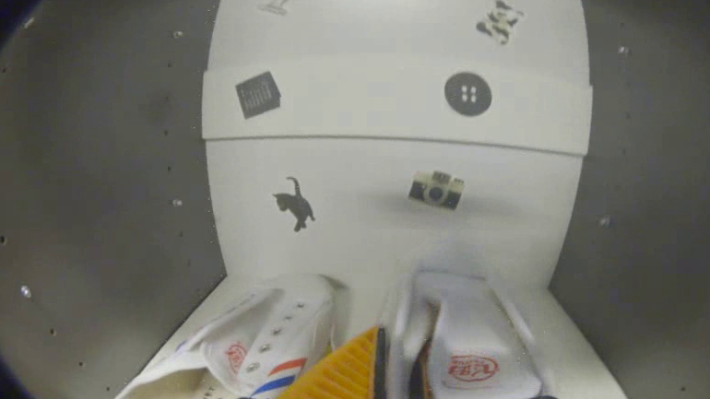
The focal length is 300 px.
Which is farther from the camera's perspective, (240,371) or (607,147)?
(607,147)

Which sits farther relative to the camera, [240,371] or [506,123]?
[506,123]

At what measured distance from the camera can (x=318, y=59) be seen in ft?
0.747

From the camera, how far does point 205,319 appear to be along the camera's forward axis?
22.3 cm

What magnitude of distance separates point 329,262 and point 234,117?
0.177m

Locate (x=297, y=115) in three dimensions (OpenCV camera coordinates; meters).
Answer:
(-0.050, -0.081, 0.243)

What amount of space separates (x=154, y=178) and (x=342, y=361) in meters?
0.197

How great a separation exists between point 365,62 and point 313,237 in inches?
7.15

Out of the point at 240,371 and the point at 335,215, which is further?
the point at 335,215

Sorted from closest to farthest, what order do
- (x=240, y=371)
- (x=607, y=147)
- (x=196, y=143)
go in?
(x=240, y=371), (x=607, y=147), (x=196, y=143)

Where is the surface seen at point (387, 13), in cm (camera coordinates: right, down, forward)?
(2.1, -18.3, 21.0)

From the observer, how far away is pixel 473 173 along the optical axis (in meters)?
0.239

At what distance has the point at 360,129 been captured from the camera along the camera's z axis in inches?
9.48

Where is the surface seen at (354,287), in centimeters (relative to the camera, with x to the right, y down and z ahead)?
(-0.2, 9.9, 28.4)

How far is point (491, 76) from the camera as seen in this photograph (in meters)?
0.214

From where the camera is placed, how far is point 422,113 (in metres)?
0.231

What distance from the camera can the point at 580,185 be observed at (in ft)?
0.731

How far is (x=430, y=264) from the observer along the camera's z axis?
0.267m

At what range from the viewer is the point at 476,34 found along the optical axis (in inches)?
8.06

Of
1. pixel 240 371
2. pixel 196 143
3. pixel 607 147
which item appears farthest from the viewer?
pixel 196 143

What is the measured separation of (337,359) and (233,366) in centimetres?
6.6

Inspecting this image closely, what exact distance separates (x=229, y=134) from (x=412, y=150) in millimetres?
164

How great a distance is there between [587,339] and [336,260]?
247 mm
